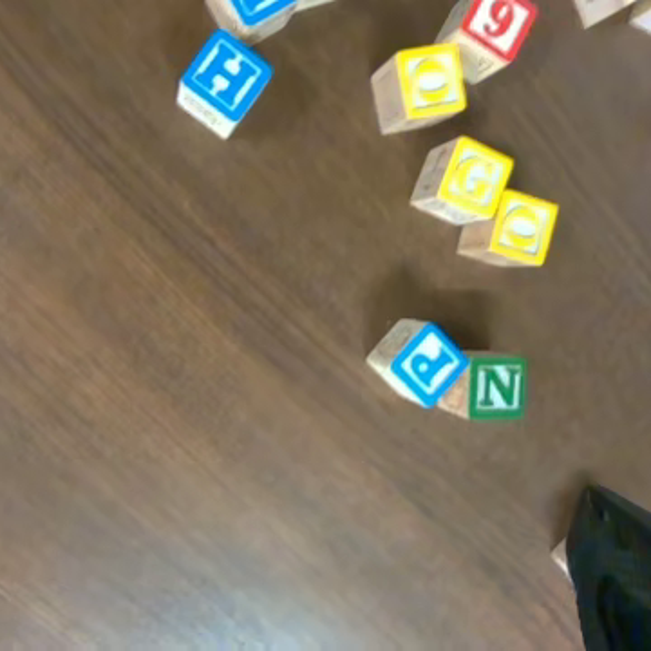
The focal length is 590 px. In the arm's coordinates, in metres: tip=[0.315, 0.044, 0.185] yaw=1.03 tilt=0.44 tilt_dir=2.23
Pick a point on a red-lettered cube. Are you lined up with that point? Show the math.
Red-lettered cube: at (492, 44)
Going straight down, the gripper lands at: (175, 376)
Offset right in the image ≈ 0.144 m
Offset up in the image ≈ 0.158 m
Image right, in the arm's axes = (cos(yaw), sin(yaw)) = (cos(1.03), sin(1.03)) = (0.515, 0.857)
Image up, in the arm's axes = (-sin(yaw), cos(yaw)) = (-0.857, 0.515)
Move = offset right × image right + offset up × image up = 0.144 × (0.515, 0.857) + 0.158 × (-0.857, 0.515) = (-0.061, 0.205) m
Target = tip + move = (0.315, 0.044) + (-0.061, 0.205) = (0.254, 0.249) m
Distance to move = √((-0.061)² + 0.205²) = 0.214 m
Lined up (within 0.02 m)? 0.214 ≥ 0.02, so no
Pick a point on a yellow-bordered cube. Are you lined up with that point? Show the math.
Yellow-bordered cube: at (509, 241)
Going straight down, the gripper lands at: (175, 376)
Offset right in the image ≈ 0.156 m
Offset up in the image ≈ 0.067 m
Image right, in the arm's axes = (cos(yaw), sin(yaw)) = (cos(1.03), sin(1.03)) = (0.515, 0.857)
Image up, in the arm's axes = (-sin(yaw), cos(yaw)) = (-0.857, 0.515)
Move = offset right × image right + offset up × image up = 0.156 × (0.515, 0.857) + 0.067 × (-0.857, 0.515) = (0.023, 0.168) m
Target = tip + move = (0.315, 0.044) + (0.023, 0.168) = (0.338, 0.212) m
Distance to move = √(0.023² + 0.168²) = 0.170 m
Lined up (within 0.02 m)? 0.170 ≥ 0.02, so no
